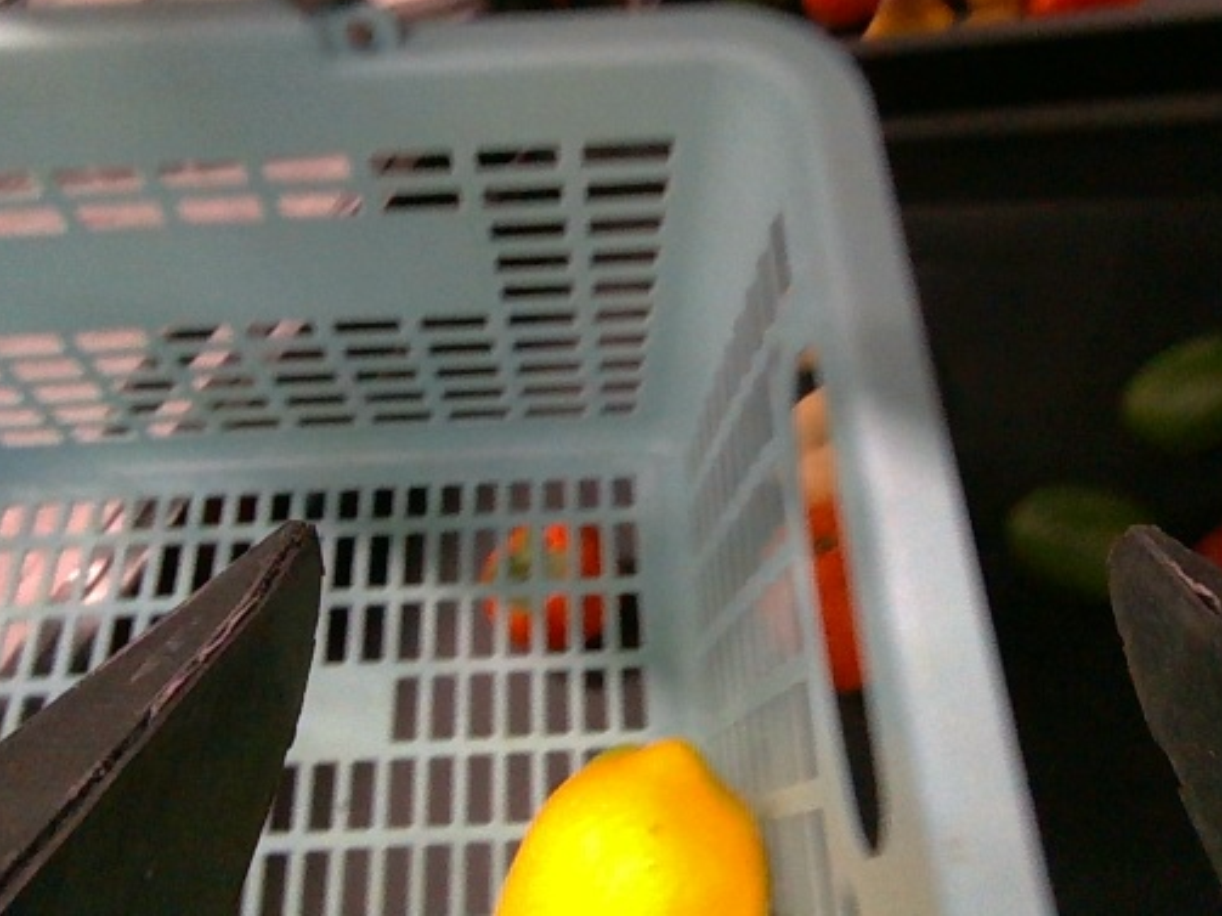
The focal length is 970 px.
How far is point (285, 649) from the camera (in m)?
0.090
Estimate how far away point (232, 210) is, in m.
0.293
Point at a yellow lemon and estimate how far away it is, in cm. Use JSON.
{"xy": [635, 829], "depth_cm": 26.1}
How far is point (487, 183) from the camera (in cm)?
27.7
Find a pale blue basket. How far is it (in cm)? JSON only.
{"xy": [462, 236], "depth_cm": 29.5}
